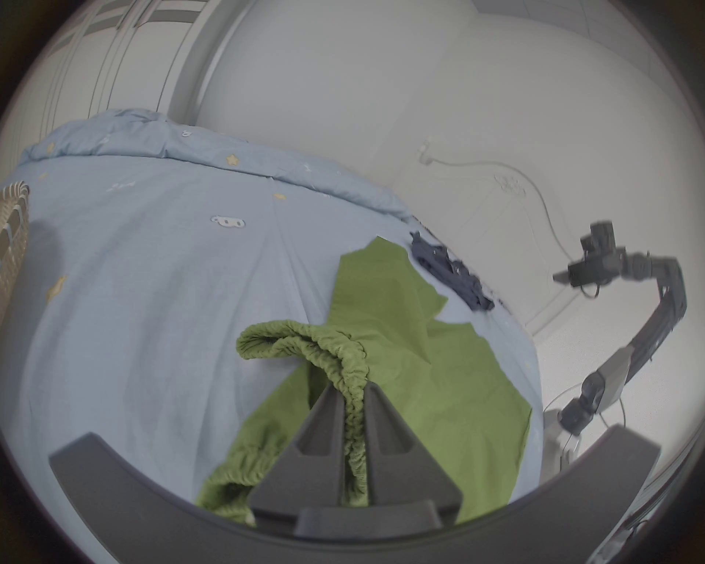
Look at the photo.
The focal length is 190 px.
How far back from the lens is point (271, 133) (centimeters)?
112.0 centimeters
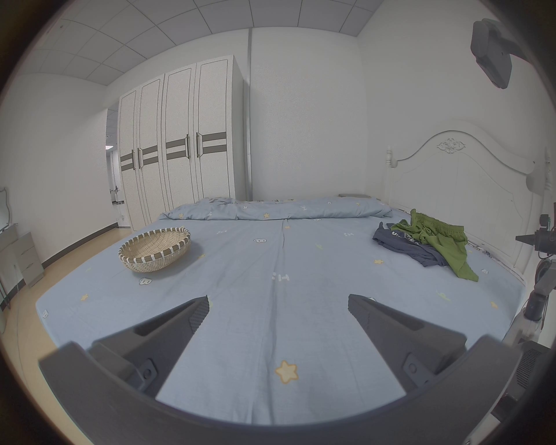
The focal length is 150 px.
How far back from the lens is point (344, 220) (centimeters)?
86.0 centimeters
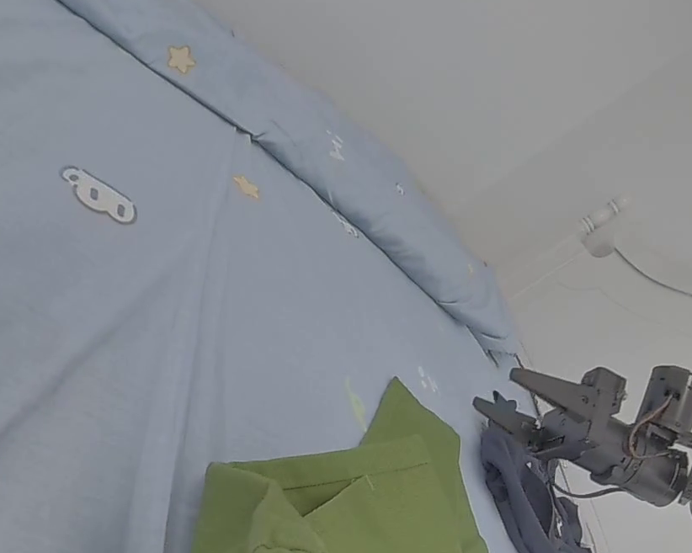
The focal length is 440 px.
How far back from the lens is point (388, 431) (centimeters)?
34.4 centimeters
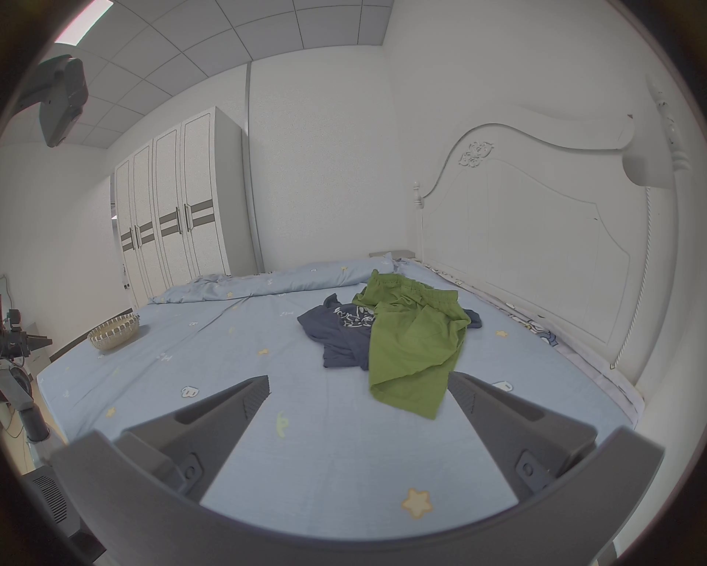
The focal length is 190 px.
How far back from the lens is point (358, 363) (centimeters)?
37.5 centimeters
